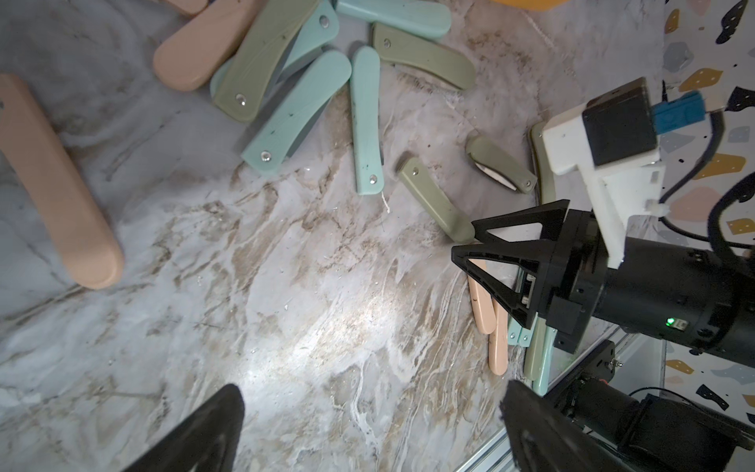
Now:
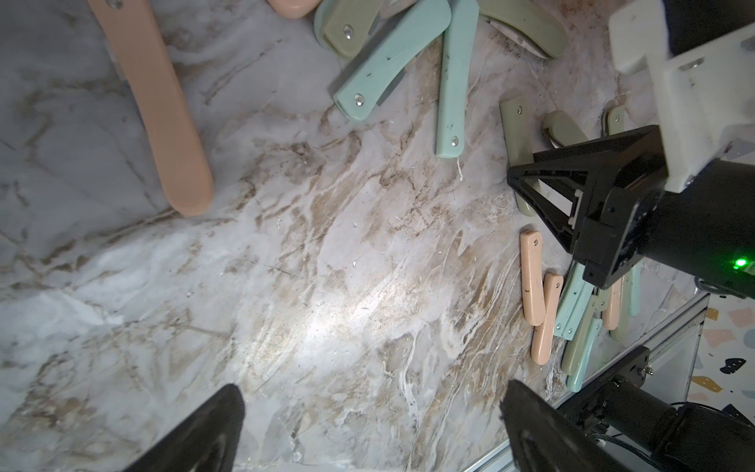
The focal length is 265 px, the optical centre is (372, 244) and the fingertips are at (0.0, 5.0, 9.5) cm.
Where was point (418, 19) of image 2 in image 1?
[317, 75]
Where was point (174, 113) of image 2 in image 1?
[69, 196]
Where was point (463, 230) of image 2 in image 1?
[398, 259]
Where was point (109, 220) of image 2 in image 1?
[15, 304]
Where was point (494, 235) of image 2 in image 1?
[432, 259]
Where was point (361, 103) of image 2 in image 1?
[269, 158]
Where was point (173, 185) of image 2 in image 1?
[75, 264]
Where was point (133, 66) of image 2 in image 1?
[20, 159]
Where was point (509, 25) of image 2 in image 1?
[415, 66]
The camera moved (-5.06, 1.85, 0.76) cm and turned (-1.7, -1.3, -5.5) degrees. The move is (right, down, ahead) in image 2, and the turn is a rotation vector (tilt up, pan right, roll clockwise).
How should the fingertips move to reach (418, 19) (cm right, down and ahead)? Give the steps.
In image 1: (317, 75)
Lens distortion: small
Without the rotation = (317, 75) rotated by (1.7, 1.3, 5.5) degrees = (339, 60)
Shift in x = 339 - 418 = -79 px
Pixels from centre = 339 - 372 = -33 px
Depth = (focal length * move right - pixels from centre * move ahead) / shift = (265 * (-5.06) - (-33) * 0.76) / (-79) = (-1340.9 - (-25.08)) / (-79) = -1315.82 / (-79) = 16.7 cm
Right of the camera: about 2.9 cm
Down from the camera: about -13.4 cm
Offset = (right, down, depth) - fingertips = (2.9, -13.4, 16.7) - (0.0, 5.0, 9.5) = (2.9, -18.4, 7.2) cm
Would closing now pinch that exact spot? no
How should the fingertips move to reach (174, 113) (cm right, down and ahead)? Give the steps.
In image 1: (69, 196)
Lens distortion: small
Without the rotation = (69, 196) rotated by (1.7, 1.3, 5.5) degrees = (87, 161)
Shift in x = 87 - 174 = -87 px
Pixels from centre = 87 - 372 = -285 px
Depth = (focal length * move right - pixels from centre * move ahead) / shift = (265 * (-5.06) - (-285) * 0.76) / (-87) = (-1340.9 - (-216.6)) / (-87) = -1124.3 / (-87) = 12.9 cm
Right of the camera: about -9.7 cm
Down from the camera: about -6.0 cm
Offset = (right, down, depth) - fingertips = (-9.7, -6.0, 12.9) - (0.0, 5.0, 9.5) = (-9.7, -11.0, 3.4) cm
Would closing now pinch that exact spot? no
